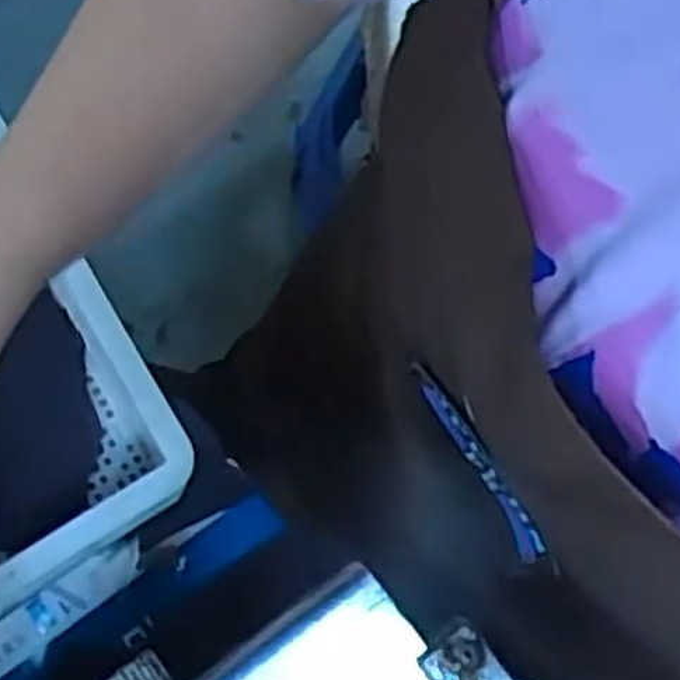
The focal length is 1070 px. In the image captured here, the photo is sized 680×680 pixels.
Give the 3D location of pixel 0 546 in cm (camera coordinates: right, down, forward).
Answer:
(-16.7, 10.1, 51.3)

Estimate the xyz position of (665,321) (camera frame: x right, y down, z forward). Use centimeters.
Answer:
(7.2, -0.4, 25.0)

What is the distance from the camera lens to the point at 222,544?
1.900 feet

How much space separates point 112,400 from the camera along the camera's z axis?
1.783ft

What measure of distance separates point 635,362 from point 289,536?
357 millimetres

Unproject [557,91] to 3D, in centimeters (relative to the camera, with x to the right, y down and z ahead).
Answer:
(4.8, -5.6, 24.7)

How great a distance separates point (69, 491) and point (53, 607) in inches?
2.75

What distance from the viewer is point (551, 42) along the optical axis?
246 millimetres

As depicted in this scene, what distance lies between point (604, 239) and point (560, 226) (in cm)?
1.3

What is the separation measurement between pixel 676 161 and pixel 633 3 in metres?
0.03

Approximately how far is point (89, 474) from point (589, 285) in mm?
338

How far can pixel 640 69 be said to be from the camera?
0.749 feet

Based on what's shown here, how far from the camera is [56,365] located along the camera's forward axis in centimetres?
54.0

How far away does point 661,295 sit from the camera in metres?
0.25

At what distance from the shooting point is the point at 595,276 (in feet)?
0.85

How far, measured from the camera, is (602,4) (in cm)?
23.3

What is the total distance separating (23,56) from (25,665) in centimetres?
103.1

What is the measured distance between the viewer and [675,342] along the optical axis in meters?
0.25
